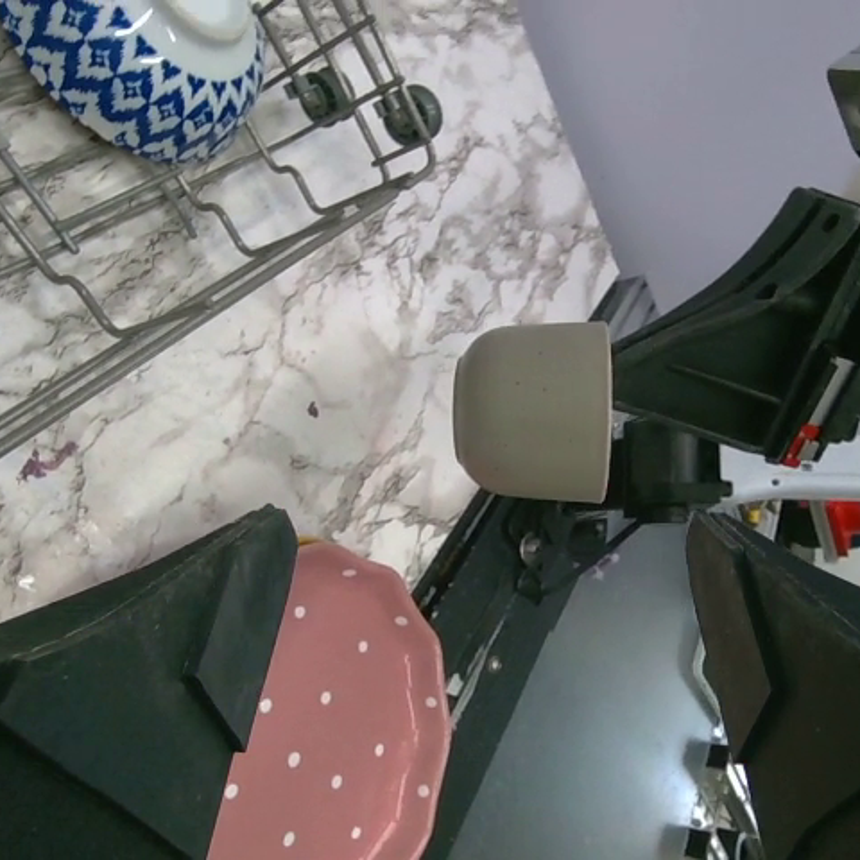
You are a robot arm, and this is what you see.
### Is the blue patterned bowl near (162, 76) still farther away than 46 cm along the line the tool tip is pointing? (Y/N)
N

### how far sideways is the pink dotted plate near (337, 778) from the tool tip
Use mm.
left by 84 mm

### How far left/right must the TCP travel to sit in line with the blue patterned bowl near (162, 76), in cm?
left by 14.6 cm

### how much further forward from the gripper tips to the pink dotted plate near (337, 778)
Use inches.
0.5 in

